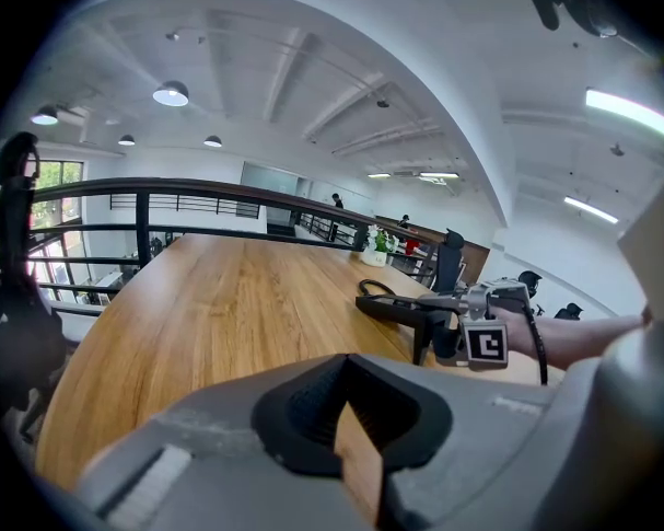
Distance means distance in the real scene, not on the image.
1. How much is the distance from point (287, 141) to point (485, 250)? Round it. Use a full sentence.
distance from point (287, 141) to point (485, 250) is roughly 7.0 m
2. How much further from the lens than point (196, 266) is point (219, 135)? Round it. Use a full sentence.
With point (196, 266) set to zero depth, point (219, 135) sits at 3.4 m.
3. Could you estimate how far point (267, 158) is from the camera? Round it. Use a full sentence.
The camera depth at point (267, 158) is 4.9 m.
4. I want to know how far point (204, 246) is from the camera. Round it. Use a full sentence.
The distance from the camera to point (204, 246) is 0.5 m.
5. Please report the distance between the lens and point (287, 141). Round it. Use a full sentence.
From the viewpoint of this photo, point (287, 141) is 4.9 m away.
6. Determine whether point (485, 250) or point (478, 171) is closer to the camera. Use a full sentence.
In the depth comparison of point (485, 250) and point (478, 171), the closer one is point (478, 171).
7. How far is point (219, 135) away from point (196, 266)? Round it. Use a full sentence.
The actual distance between point (219, 135) and point (196, 266) is close to 6.1 m.
